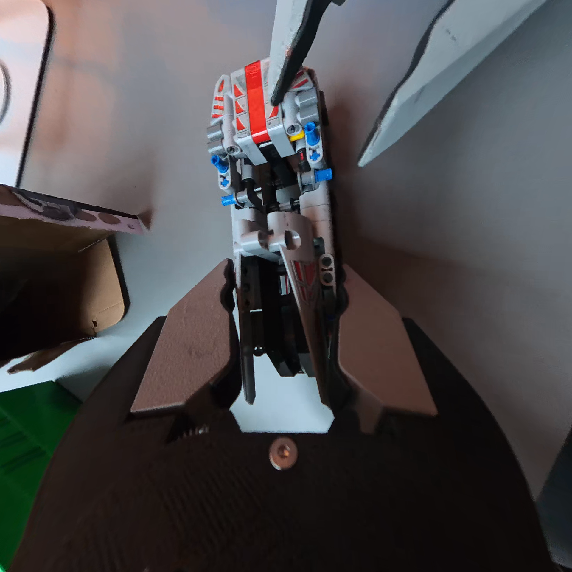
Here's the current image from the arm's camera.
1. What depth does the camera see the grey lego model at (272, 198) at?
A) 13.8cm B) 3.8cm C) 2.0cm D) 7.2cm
A
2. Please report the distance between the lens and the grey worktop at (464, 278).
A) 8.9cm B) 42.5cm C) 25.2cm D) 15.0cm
D
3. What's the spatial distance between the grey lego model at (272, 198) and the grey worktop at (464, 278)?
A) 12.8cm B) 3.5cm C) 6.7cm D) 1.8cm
A
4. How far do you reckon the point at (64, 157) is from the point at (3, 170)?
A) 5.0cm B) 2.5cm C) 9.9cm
C
